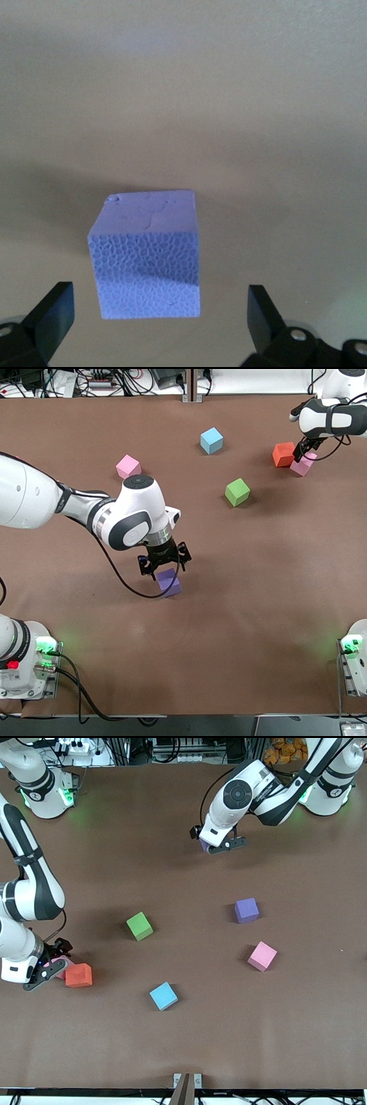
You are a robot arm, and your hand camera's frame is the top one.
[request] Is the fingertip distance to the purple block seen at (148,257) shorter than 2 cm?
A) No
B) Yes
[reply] A
